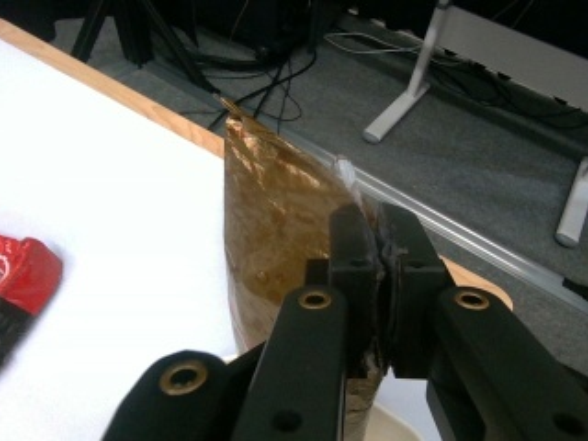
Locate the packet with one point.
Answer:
(282, 219)

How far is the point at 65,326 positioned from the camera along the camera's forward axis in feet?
1.05

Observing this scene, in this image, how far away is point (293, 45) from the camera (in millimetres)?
1710

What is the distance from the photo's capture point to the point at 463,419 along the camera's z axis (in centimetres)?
6.2

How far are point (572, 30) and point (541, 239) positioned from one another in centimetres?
79.6

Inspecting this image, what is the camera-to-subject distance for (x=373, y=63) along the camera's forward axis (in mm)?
1829

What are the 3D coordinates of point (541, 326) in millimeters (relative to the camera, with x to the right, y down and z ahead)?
(707, 303, 1079)

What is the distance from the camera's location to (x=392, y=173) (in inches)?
54.87

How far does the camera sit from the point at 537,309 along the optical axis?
111.0 cm

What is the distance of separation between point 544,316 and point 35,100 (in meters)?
1.26

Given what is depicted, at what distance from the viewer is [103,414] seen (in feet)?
0.93

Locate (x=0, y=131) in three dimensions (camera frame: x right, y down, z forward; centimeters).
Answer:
(-30.2, -9.3, 44.1)

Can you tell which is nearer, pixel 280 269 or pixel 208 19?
pixel 280 269

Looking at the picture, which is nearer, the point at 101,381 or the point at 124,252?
the point at 101,381

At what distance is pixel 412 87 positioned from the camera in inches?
63.35

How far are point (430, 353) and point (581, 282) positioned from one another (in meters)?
1.42

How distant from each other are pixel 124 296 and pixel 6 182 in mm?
176

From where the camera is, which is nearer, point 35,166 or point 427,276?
point 427,276
